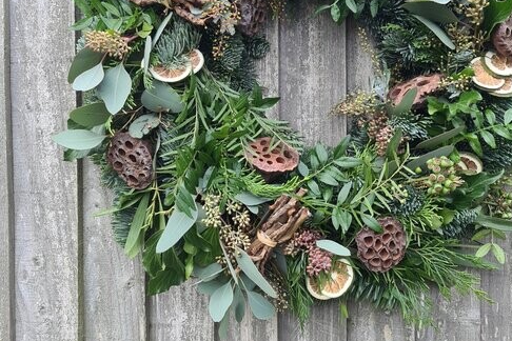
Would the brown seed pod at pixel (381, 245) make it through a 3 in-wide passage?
Yes.

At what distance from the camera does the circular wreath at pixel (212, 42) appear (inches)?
30.1

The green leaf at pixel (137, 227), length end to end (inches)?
2.6

